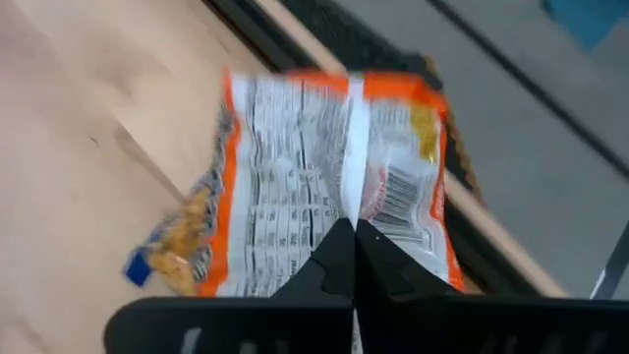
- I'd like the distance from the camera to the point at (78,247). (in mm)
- I'd estimate 170 millimeters.
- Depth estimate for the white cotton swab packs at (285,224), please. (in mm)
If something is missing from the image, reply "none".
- none
